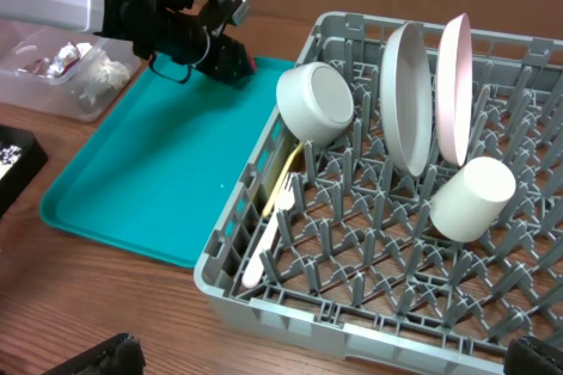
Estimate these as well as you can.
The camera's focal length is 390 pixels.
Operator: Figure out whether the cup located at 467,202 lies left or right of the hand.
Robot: Right.
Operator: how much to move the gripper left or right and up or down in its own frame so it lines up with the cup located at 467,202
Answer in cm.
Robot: 15.2 cm to the right; 8.9 cm down.
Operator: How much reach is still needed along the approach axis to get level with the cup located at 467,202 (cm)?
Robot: 30.9 cm.
